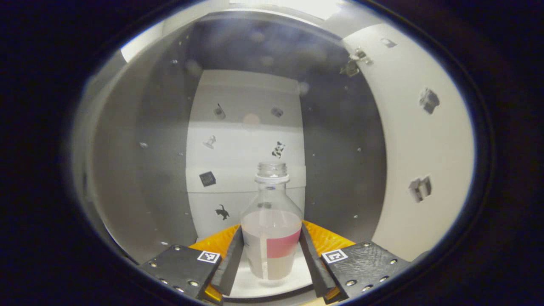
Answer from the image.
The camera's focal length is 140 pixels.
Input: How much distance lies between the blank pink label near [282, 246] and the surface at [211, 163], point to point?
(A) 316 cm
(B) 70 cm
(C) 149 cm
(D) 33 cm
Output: (D)
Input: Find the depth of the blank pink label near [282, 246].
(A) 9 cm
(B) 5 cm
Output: (A)
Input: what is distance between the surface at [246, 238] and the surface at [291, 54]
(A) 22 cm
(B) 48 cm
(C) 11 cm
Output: (B)
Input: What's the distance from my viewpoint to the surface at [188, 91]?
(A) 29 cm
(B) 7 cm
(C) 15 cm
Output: (A)
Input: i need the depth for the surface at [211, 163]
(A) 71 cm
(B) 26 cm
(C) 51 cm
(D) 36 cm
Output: (D)
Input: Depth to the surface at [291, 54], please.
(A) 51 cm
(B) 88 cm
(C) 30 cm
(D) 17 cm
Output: (C)
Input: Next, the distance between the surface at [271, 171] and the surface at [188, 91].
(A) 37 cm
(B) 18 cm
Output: (A)
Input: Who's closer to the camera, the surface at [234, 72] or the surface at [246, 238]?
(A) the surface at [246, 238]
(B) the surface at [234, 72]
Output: (A)
